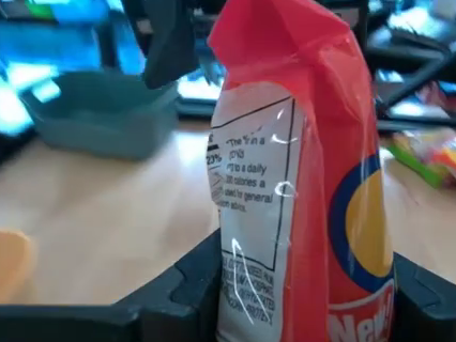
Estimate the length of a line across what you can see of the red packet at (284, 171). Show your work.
True size ≈ 3.8 cm
Endpoints: (208, 175), (380, 168)
Apparent size = √((380 − 208)² + (175 − 168)²) = 172 px
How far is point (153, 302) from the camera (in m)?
0.06
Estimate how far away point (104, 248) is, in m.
0.35
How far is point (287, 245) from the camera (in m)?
0.07
